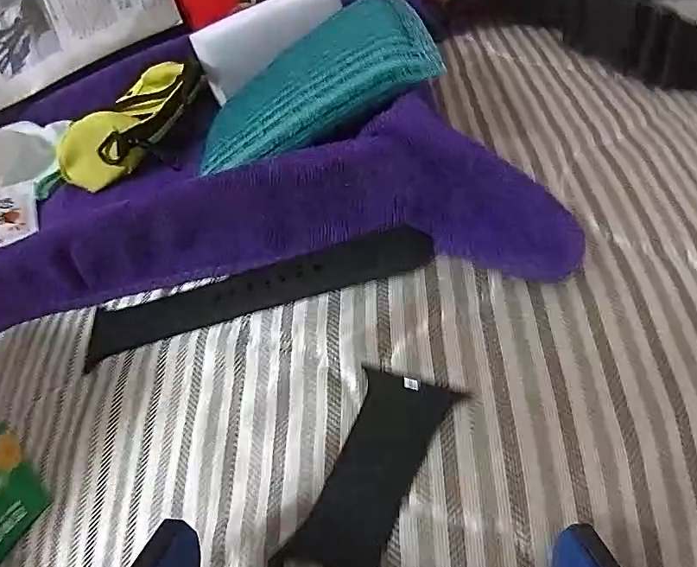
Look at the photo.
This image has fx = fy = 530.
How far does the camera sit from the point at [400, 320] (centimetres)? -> 16.2
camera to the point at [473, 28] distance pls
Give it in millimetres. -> 310
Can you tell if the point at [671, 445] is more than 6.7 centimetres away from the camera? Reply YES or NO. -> YES
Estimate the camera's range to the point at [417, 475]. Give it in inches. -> 5.0
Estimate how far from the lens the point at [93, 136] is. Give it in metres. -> 0.249
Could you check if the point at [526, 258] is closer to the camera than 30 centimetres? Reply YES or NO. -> YES
